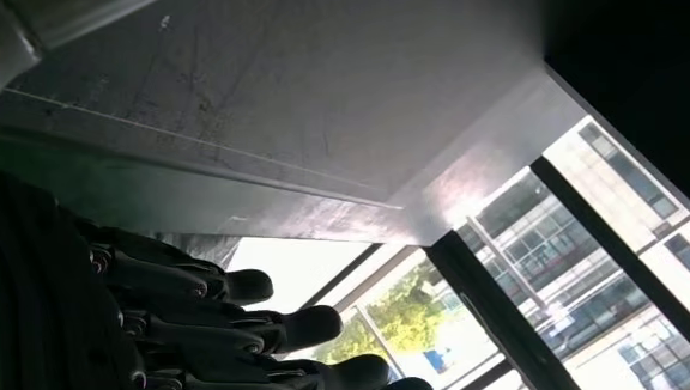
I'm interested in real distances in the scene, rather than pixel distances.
Measured point to point, the spot at x=659, y=24 and the spot at x=671, y=284 are 2.65m apart.
In terms of distance to the camera, between the spot at x=659, y=24 and the spot at x=533, y=315 the larger belongs to the spot at x=533, y=315.
In camera coordinates, the spot at x=277, y=159 has a depth of 0.24m.
The spot at x=649, y=276 lies at roughly 2.54m from the camera.
Relative to the camera, the spot at x=445, y=340 sits at a depth of 2.86m.
